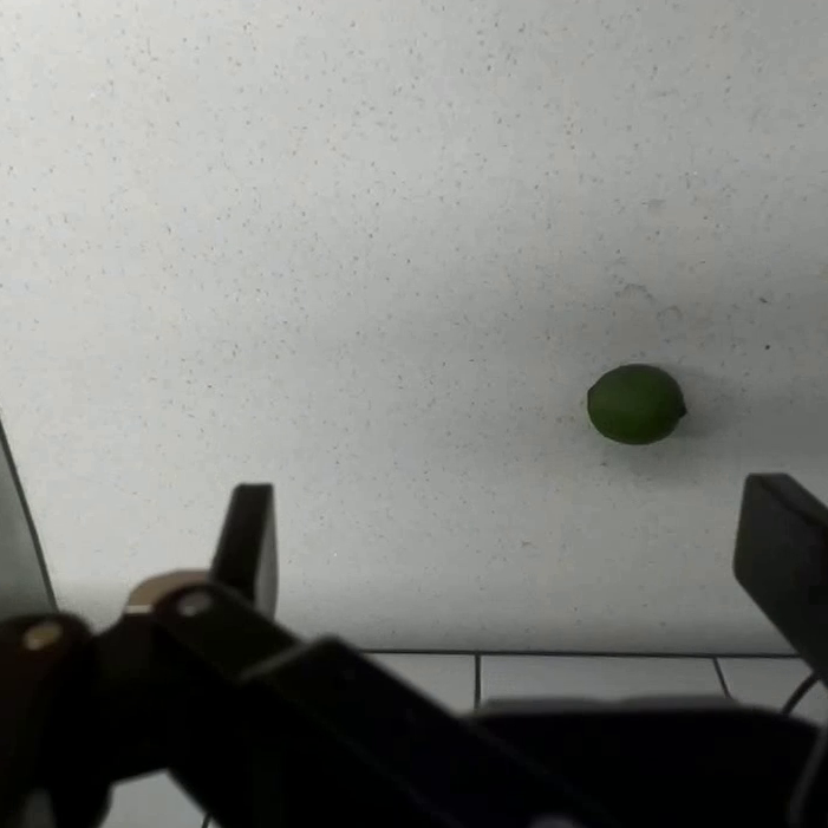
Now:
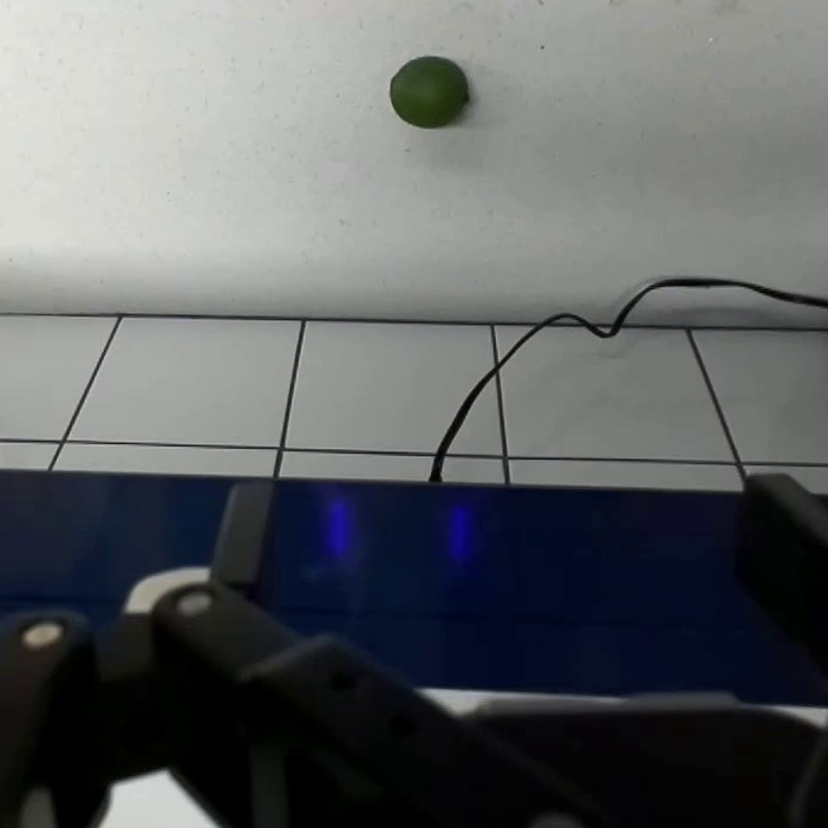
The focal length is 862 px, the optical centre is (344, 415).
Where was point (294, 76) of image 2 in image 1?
[470, 391]
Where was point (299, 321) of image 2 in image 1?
[472, 656]
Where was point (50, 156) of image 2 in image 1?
[192, 484]
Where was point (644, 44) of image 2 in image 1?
out of view
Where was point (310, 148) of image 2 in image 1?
[487, 465]
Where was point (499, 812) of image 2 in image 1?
on the gripper
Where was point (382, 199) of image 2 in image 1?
[573, 517]
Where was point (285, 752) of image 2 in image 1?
on the gripper
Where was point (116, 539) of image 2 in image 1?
out of view
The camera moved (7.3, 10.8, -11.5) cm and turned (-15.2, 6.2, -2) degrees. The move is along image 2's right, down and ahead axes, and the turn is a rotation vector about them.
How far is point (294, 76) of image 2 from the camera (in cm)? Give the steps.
In image 1: (470, 391)
Lens distortion: small
With the camera's turn undone = (470, 391) rotated by (15.2, -6.2, 2) degrees = (384, 159)
Shift in x = 384 - 294 = 90 px
Pixels from centre = 384 - 344 = 40 px
Depth = (focal length × move right - pixels from centre × move ahead) / shift = (862 × 7.3 - 40 × (-11.5)) / 90 = (6292.6 - (-460)) / 90 = 6752.6 / 90 = 75.0 cm
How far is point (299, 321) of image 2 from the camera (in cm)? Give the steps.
In image 1: (472, 656)
Lens distortion: small
With the camera's turn undone = (472, 656) rotated by (15.2, -6.2, 2) degrees = (370, 423)
Shift in y = 423 - 321 = 102 px
Pixels from centre = 423 - 415 = 8 px
Depth = (focal length × move down - pixels from centre × move ahead) / shift = (862 × 10.8 - 8 × (-11.5)) / 102 = (9309.6 - (-92)) / 102 = 9401.6 / 102 = 92.2 cm
